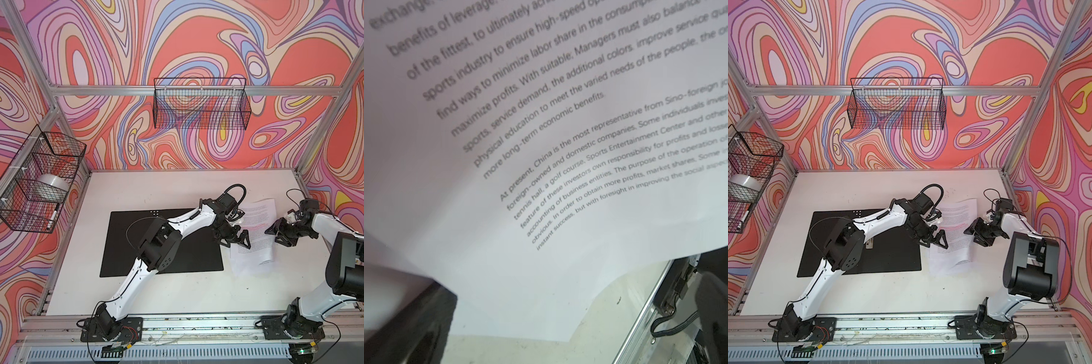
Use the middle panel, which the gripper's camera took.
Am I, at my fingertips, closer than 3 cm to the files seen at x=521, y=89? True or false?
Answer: false
